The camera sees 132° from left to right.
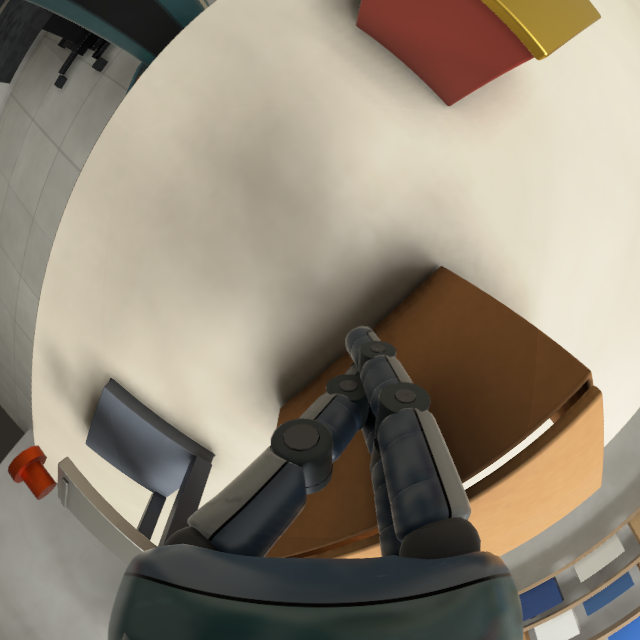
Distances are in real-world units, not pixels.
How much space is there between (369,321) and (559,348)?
0.458 ft

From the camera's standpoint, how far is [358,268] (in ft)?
0.61

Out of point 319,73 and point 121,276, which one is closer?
point 319,73

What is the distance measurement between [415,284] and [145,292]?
211mm

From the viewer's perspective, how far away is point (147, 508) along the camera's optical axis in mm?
260

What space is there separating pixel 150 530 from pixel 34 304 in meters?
1.76

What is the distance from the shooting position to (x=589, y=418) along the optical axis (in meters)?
0.06

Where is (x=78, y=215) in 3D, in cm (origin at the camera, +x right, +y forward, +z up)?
(-20.9, 16.3, 9.0)

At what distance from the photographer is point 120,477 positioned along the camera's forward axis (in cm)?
31.5

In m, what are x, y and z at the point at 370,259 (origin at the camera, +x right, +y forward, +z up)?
(0.035, 0.185, 0.041)

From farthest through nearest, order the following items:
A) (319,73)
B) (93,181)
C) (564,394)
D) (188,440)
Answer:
(188,440), (93,181), (319,73), (564,394)

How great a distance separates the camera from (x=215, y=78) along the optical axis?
0.425ft

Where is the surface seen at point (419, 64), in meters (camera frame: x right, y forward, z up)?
(0.064, 0.115, 0.163)

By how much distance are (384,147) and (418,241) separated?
0.225 feet

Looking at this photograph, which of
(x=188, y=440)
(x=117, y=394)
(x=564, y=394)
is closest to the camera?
(x=564, y=394)

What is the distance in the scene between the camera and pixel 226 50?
120 mm

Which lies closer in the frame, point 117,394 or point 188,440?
point 117,394

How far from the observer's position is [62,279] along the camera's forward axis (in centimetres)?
18.5

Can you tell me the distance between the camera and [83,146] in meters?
0.74

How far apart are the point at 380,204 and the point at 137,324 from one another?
217mm

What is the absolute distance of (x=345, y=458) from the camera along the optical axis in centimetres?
12.9

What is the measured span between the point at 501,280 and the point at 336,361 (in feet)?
0.49
